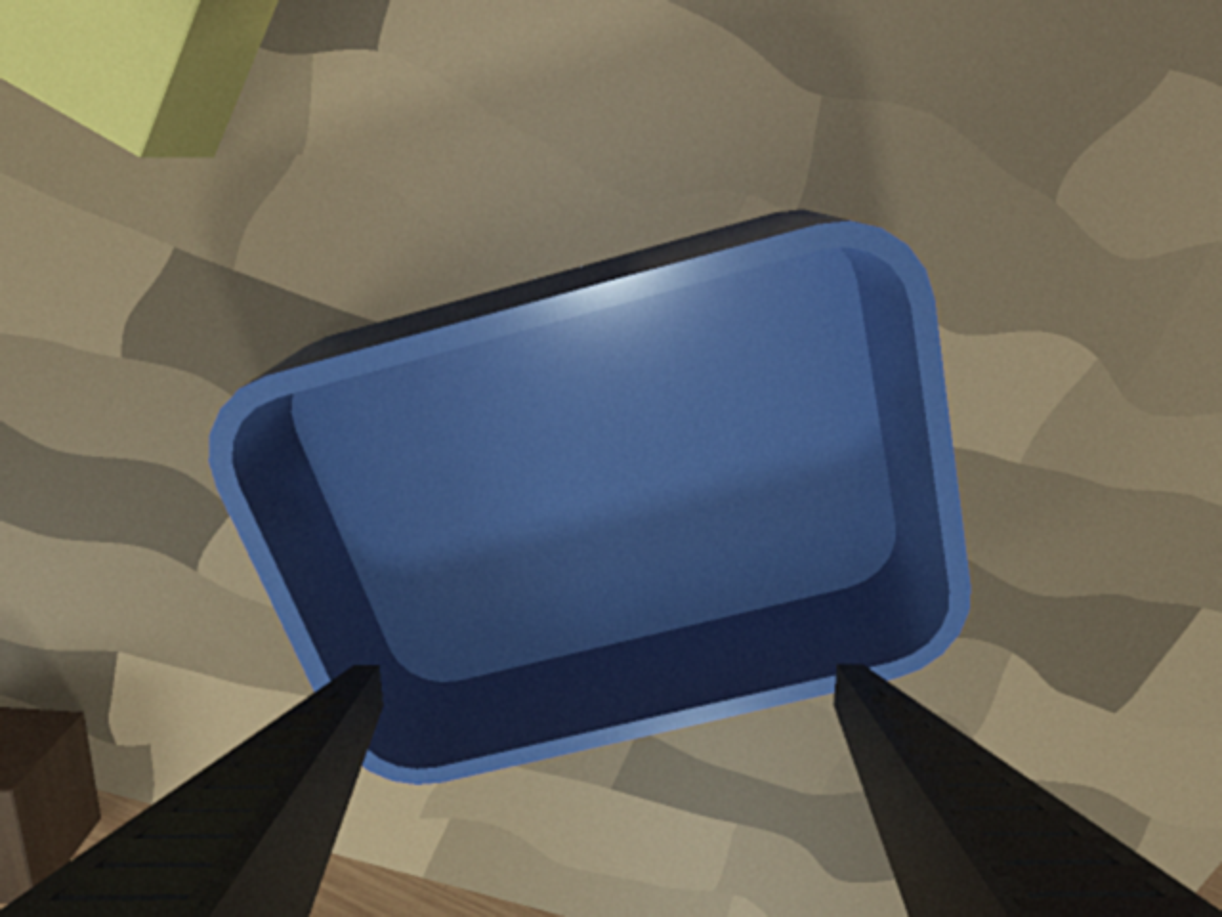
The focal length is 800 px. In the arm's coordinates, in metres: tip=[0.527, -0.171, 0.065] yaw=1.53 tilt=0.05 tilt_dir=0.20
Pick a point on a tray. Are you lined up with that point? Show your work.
Tray: pixel (611, 495)
Spot straight below the gripper: (603, 468)
Gap right in the picture ≈ 0.002 m
Gap up in the picture ≈ -0.008 m
Picture right, in the arm's axes = (cos(yaw), sin(yaw)) = (cos(1.53), sin(1.53)) = (0.041, 0.999)
Picture up, in the arm's axes = (-sin(yaw), cos(yaw)) = (-0.999, 0.041)
Move = gap right × picture right + gap up × picture up = 0.002 × (0.041, 0.999) + (-0.008) × (-0.999, 0.041) = (0.008, 0.002) m
Target = tip + move = (0.527, -0.171) + (0.008, 0.002) = (0.535, -0.169) m
Distance to move = √(0.008² + 0.002²) = 0.008 m
Lined up (within 0.02 m)? 0.008 < 0.02, so yes
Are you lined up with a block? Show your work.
Block: pixel (42, 795)
Spot straight below the gripper: (603, 468)
Gap right in the picture ≈ -0.158 m
Gap up in the picture ≈ -0.090 m
Picture right, in the arm's axes = (cos(yaw), sin(yaw)) = (cos(1.53), sin(1.53)) = (0.041, 0.999)
Picture up, in the arm's axes = (-sin(yaw), cos(yaw)) = (-0.999, 0.041)
Move = gap right × picture right + gap up × picture up = -0.158 × (0.041, 0.999) + (-0.090) × (-0.999, 0.041) = (0.083, -0.162) m
Target = tip + move = (0.527, -0.171) + (0.083, -0.162) = (0.610, -0.333) m
Distance to move = √(0.083² + (-0.162)²) = 0.182 m
Lined up (within 0.02 m)? 0.182 ≥ 0.02, so no
